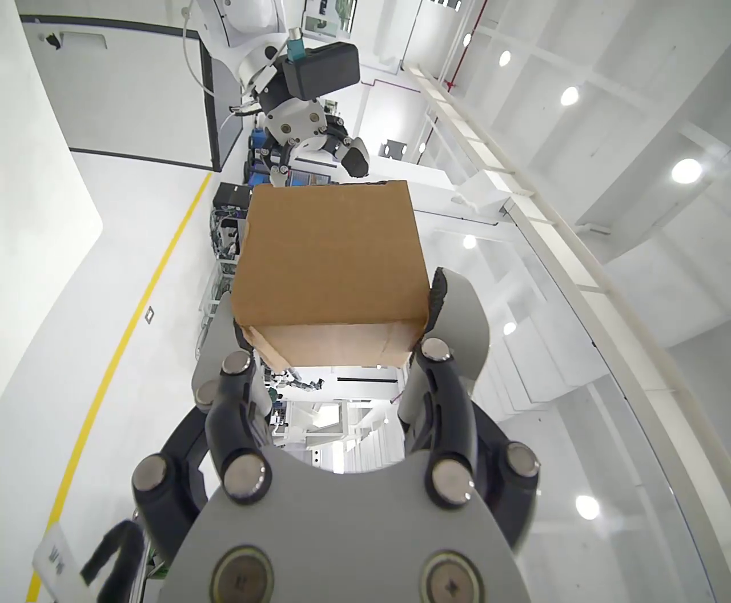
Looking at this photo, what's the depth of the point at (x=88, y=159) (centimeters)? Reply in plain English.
The point at (x=88, y=159) appears at a camera distance of 146.0 centimeters.

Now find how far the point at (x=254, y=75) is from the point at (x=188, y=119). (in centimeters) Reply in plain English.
A straight line from the point at (x=188, y=119) to the point at (x=254, y=75) would be 66.4 centimeters long.

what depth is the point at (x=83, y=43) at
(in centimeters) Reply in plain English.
The point at (x=83, y=43) is at a depth of 61.8 centimeters.

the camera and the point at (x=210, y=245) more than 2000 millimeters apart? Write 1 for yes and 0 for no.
1

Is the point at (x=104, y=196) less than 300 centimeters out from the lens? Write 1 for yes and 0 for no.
1

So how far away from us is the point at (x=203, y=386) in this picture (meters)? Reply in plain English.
The distance from the camera to the point at (x=203, y=386) is 0.084 meters.

